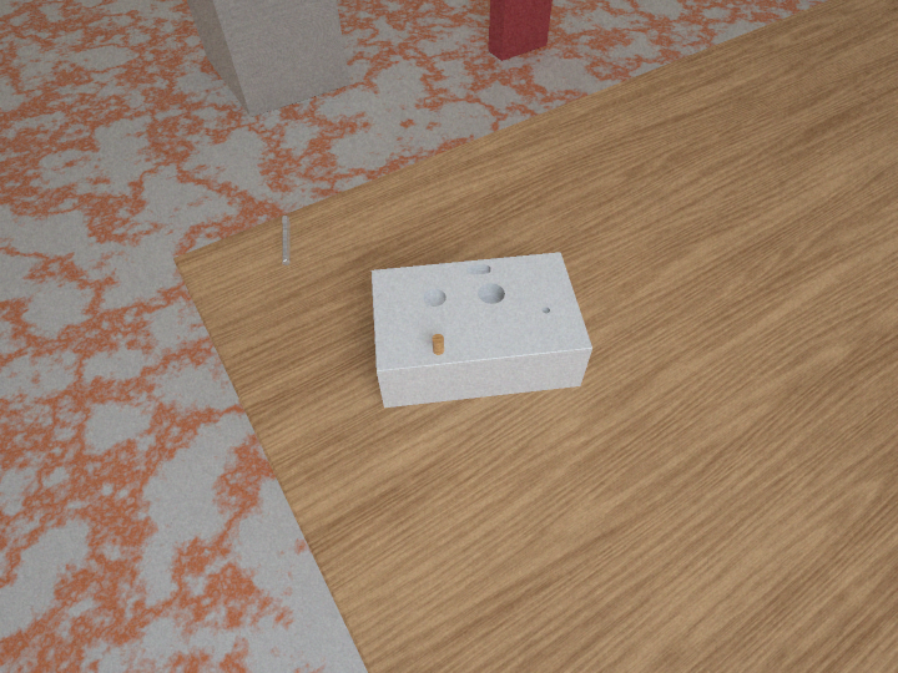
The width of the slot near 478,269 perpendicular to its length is 9 mm.
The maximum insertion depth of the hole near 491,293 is 13 mm.
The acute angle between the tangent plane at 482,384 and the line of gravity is 0 deg.
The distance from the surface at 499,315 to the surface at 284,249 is 208 mm.
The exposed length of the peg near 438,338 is 13 mm.
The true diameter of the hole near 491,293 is 19 mm.
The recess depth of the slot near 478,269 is 6 mm.
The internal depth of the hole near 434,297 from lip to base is 7 mm.
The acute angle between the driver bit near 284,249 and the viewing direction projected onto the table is 9 deg.
